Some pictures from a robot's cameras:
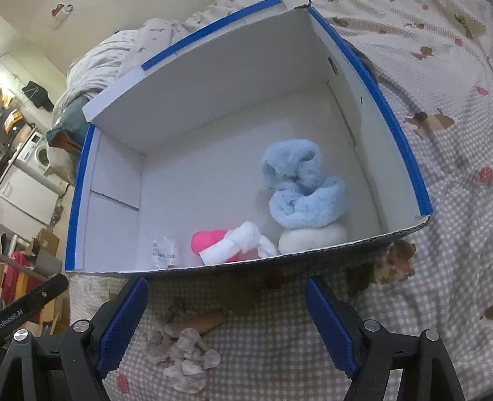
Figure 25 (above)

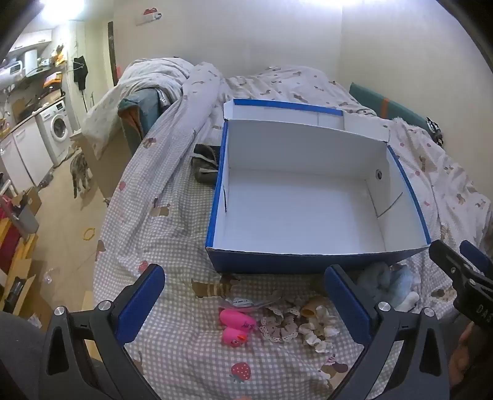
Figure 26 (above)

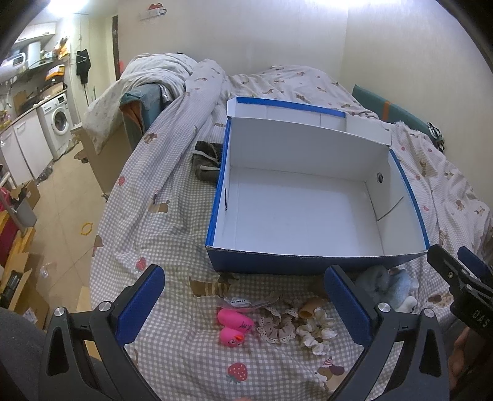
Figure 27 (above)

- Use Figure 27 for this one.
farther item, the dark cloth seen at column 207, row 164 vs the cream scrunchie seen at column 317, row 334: dark cloth
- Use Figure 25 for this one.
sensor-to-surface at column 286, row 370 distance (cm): 14.9
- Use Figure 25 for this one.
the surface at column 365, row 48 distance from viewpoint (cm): 32.7
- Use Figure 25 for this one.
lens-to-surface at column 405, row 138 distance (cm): 10.7
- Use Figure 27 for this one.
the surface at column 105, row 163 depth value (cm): 69.9
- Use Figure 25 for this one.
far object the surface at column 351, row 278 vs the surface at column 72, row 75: surface at column 72, row 75
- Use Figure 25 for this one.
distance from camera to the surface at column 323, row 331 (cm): 8.5
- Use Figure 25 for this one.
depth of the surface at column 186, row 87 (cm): 26.4
